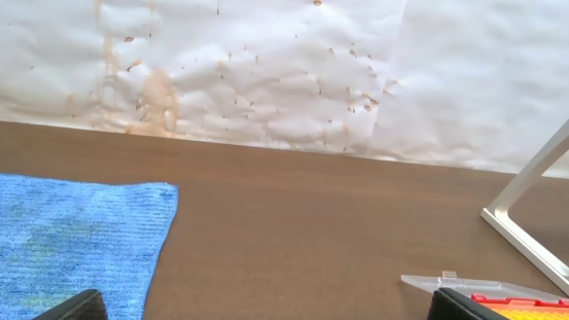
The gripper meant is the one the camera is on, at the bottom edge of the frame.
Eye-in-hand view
Query: Lateral offset direction of the tip box at (540, 316) relative to the TCP: left or right? Tell me briefly.
Result: It's right for the tip box at (540, 316).
Query: How far left or right of the fingertips is the cloth at (40, 247)? Tell me briefly.
Result: I'd say 22.9cm left.
Query: which way in the cam pic up or down so the jaws face the tip box at (540, 316)
Tell me briefly.
Result: Go down.
Query: Report the distance the cloth at (40, 247) lies ahead of the fingertips along the gripper's heading. Tell me briefly.
Result: I'd say 18.2cm.
Query: How far forward along the gripper's axis does the tip box at (540, 316) sit relative to the gripper's fingertips? Tell me briefly.
Result: 13.6cm ahead.
